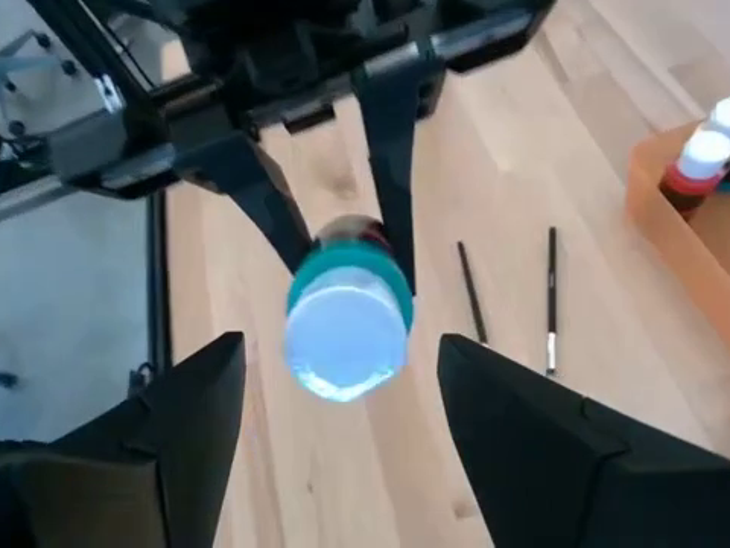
1. The white cap located at 709,146 is the target. How far do I shift sideways and vertically to align?
28 cm right, 2 cm up
2. In gripper-forward terms, how far away is the white cap located at 709,146 from the tips?
26 cm
